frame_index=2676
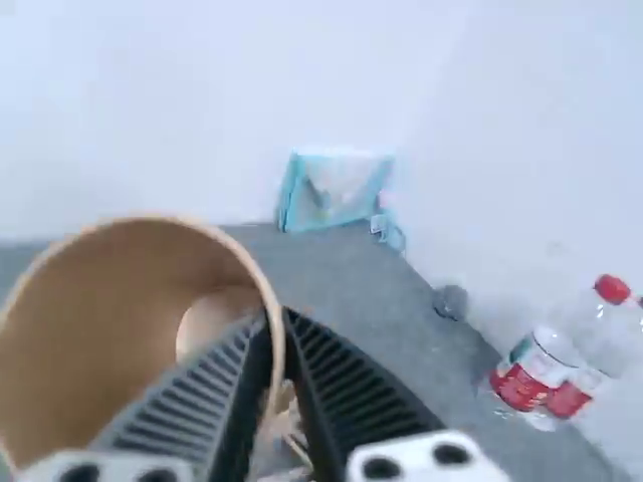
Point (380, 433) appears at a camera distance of 8 cm.
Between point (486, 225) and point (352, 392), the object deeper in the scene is point (486, 225).
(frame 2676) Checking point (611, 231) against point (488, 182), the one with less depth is point (611, 231).
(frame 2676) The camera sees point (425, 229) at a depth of 76 cm.
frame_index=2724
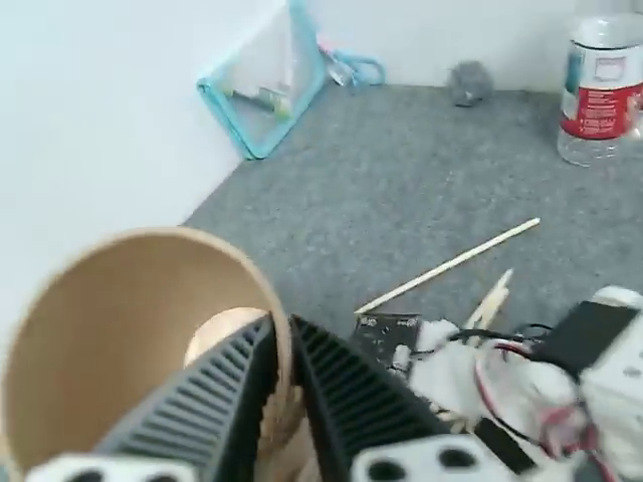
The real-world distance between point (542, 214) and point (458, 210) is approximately 6 cm.
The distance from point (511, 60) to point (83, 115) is 42 cm.
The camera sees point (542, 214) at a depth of 35 cm.
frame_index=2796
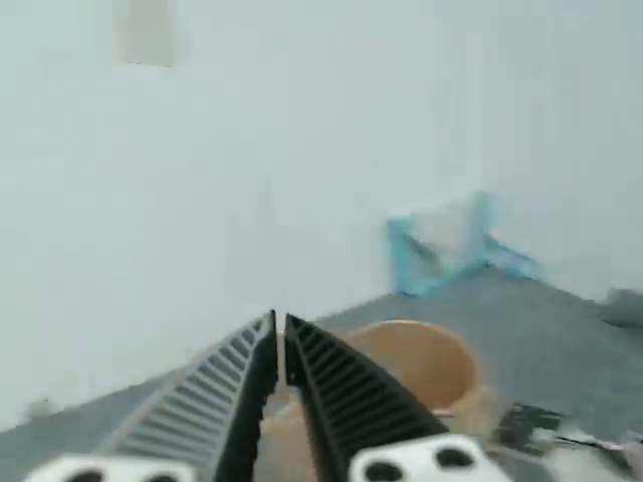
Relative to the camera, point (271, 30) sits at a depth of 46 cm.
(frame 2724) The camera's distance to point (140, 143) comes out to 49 cm.
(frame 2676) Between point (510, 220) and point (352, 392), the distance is 62 cm.
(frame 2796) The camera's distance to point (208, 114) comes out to 46 cm.
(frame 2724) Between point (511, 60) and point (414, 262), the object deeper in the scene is point (511, 60).
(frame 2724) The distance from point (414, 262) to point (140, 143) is 32 cm.
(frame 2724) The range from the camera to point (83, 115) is 44 cm.
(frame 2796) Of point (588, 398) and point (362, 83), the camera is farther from point (362, 83).
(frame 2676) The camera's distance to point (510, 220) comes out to 65 cm.
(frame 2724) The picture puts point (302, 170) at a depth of 41 cm.
